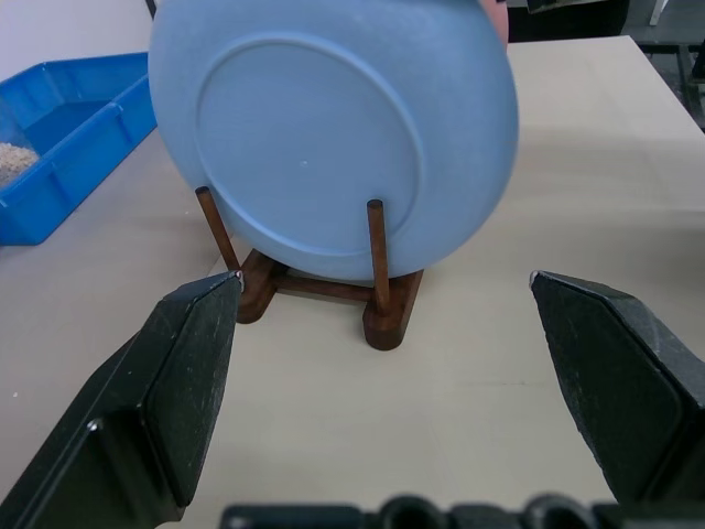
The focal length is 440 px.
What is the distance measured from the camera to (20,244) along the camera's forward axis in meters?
0.400

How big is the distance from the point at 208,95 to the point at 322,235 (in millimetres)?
87

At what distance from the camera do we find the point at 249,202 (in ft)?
0.766

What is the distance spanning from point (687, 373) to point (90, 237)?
448 millimetres

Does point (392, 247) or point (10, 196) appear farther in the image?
point (10, 196)

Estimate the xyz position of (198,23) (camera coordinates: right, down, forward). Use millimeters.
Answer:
(-64, -100, 176)

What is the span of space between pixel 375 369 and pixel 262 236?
3.93 inches

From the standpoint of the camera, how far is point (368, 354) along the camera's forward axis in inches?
10.13

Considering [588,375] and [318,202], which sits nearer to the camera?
[588,375]

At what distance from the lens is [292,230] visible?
0.782ft

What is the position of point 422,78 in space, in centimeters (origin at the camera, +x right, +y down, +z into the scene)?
(2.6, -7.2, 16.5)

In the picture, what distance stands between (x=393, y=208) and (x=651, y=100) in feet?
1.217

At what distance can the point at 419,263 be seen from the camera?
235 millimetres

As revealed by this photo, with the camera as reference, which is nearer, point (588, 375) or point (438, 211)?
point (588, 375)

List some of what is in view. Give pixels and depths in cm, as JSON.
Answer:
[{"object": "dark wooden peg rack", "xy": [331, 289], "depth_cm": 28.1}]

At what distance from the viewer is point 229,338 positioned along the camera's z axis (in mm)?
94

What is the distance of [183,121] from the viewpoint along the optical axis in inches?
8.33

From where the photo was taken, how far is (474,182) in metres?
0.192
